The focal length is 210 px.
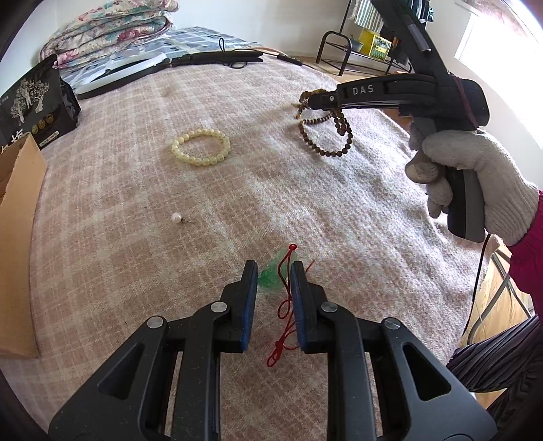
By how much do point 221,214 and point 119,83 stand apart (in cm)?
38.7

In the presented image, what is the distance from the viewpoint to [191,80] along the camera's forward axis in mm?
297

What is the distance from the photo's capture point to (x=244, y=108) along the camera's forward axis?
0.831 feet

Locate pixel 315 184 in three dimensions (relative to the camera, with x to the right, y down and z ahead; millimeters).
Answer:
(41, -28, 196)

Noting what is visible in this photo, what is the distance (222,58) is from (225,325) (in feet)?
1.61

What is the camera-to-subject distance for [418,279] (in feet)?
0.51

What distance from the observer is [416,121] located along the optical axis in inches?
4.82

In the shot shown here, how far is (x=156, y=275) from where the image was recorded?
125 mm

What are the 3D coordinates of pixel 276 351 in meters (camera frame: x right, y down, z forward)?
(0.002, 0.088, 0.113)

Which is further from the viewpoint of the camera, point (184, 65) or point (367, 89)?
point (184, 65)

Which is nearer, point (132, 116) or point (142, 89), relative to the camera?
point (132, 116)

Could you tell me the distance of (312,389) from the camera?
0.10 m

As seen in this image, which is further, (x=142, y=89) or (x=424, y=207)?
(x=142, y=89)

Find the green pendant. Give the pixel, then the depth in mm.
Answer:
(272, 275), 142 mm

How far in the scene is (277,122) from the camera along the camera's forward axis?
0.24 m

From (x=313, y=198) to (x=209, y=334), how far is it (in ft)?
0.49

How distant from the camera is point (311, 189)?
0.19 m

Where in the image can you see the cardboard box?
[17,217]

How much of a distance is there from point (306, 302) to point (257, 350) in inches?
2.60
